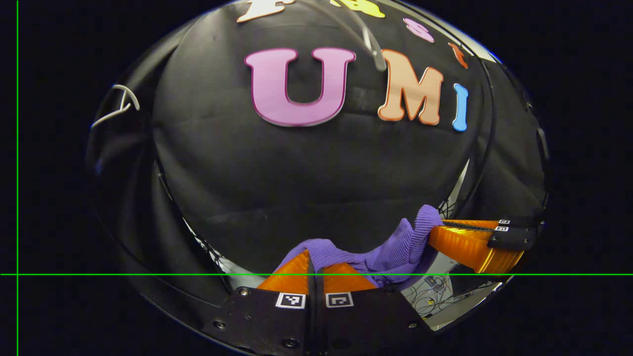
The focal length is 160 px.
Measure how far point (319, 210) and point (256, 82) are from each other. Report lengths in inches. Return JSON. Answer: {"estimate_in": 19.4}
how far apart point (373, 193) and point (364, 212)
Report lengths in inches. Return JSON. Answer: {"estimate_in": 4.1}
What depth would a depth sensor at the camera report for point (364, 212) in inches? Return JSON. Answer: {"estimate_in": 23.3}
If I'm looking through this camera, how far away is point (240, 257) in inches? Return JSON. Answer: {"estimate_in": 22.1}
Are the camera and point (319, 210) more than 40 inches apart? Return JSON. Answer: {"estimate": false}
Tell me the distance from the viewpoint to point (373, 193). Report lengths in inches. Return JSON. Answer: {"estimate_in": 21.5}
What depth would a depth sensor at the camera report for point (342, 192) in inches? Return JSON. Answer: {"estimate_in": 20.7}
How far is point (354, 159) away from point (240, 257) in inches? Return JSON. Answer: {"estimate_in": 25.5}
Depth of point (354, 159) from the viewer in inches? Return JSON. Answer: {"estimate_in": 18.5}
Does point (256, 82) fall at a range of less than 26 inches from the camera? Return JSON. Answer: {"estimate": true}
